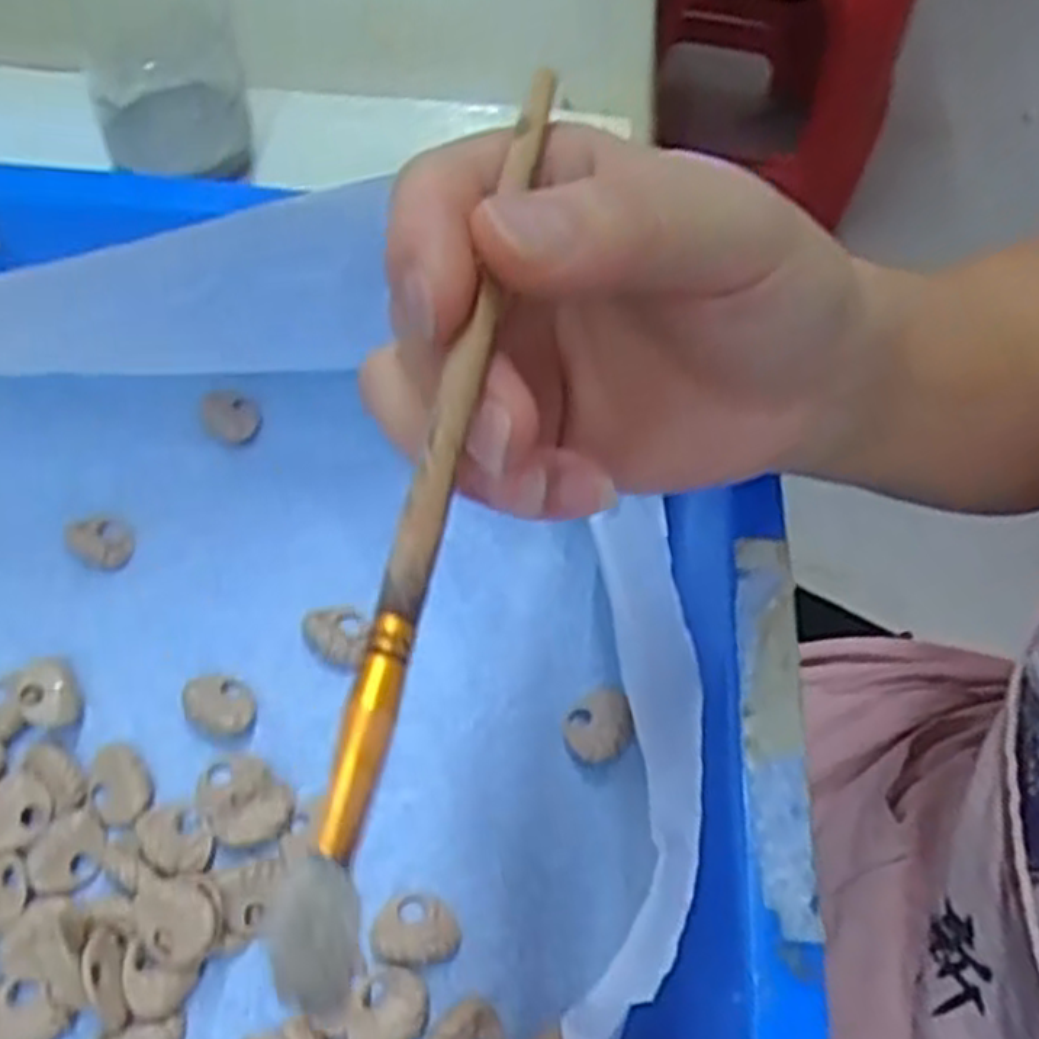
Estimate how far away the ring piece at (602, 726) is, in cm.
30.9
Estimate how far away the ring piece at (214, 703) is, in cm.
31.5
